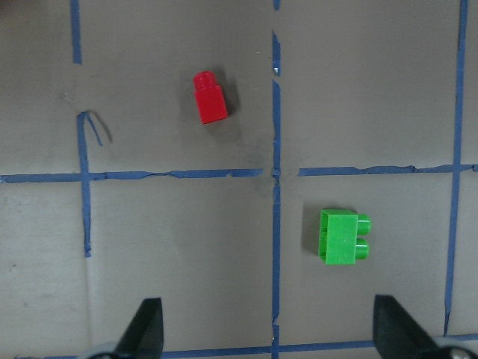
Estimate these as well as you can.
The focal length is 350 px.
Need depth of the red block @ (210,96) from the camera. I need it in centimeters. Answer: Maybe 39.5 centimeters.
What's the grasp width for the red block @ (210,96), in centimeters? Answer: It's about 3.1 centimeters across.
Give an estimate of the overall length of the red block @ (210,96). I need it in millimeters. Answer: It's 58 millimeters long.
